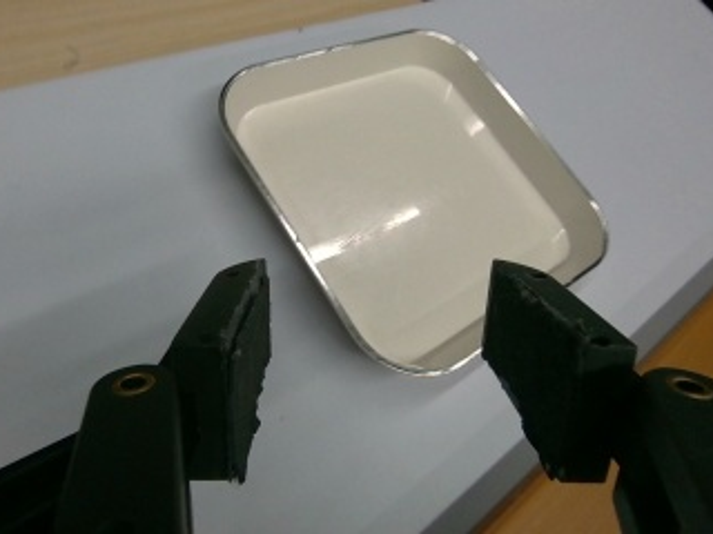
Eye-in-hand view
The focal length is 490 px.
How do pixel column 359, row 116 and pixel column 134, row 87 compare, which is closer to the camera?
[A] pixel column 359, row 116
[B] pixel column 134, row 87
[B]

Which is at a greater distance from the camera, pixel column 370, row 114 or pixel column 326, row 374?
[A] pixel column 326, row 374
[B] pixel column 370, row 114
[B]

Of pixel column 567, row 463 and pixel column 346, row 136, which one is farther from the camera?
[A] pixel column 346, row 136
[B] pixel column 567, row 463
[A]

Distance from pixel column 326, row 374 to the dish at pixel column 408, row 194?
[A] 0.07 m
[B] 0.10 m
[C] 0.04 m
[B]

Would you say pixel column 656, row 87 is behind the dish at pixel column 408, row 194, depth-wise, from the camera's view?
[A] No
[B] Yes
[B]

